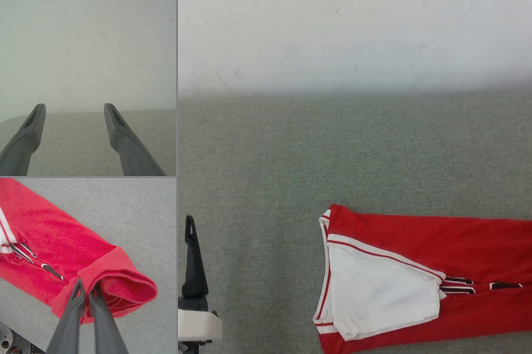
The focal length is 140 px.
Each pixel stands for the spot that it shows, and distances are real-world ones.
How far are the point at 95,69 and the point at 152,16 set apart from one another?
0.752ft

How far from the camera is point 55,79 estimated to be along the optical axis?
51.0 centimetres

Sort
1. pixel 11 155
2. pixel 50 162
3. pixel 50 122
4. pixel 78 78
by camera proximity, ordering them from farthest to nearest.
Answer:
pixel 78 78
pixel 50 122
pixel 50 162
pixel 11 155

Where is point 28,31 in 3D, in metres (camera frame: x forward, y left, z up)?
(0.447, 0.191, 0.180)

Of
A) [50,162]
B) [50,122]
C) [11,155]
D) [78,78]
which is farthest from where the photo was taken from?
[78,78]

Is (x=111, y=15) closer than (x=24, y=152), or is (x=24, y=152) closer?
(x=24, y=152)

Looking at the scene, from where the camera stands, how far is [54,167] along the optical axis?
25.9 cm

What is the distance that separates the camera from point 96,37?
45.4 cm

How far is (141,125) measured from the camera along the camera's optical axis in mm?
358

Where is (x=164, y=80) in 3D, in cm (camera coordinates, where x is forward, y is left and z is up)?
(50.7, -26.2, 2.8)

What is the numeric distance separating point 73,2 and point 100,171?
1.430ft

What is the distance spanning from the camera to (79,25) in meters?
0.440

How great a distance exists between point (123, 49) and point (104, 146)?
30.6 centimetres

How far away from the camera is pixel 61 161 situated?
271 millimetres

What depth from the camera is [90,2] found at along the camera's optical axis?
0.417m

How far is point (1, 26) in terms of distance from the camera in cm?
44.0

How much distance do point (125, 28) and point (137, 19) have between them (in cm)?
4.2

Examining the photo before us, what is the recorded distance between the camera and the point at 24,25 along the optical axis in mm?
439

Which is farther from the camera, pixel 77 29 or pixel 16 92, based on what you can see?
pixel 16 92

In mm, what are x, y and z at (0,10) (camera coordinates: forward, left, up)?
(422, 271, 240)

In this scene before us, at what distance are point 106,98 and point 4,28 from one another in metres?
0.418

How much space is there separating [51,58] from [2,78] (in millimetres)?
206

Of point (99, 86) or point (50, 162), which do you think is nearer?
point (50, 162)
